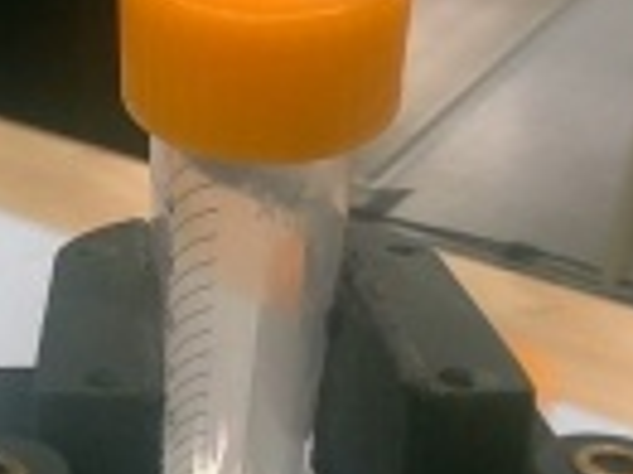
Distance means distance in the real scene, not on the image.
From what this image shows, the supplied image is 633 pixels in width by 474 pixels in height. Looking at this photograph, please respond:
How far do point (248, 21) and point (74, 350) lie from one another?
2.8 centimetres

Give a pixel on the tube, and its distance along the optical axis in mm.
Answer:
(244,345), 84 mm

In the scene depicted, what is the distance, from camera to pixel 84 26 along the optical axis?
1.433 meters

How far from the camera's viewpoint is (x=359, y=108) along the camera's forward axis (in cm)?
7.2

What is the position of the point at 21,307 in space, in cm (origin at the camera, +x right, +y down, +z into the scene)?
(-11.6, 2.7, 40.0)

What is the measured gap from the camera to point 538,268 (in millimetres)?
1758

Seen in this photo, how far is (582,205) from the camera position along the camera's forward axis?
195.4 centimetres

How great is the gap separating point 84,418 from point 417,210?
1.830m

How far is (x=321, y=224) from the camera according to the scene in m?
0.079

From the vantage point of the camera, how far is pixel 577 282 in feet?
5.664

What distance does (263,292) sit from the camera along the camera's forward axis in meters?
0.080

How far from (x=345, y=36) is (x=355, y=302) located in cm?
2.6

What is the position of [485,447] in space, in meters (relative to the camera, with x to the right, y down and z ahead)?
(0.012, 0.015, 0.077)

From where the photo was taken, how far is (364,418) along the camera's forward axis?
0.281ft
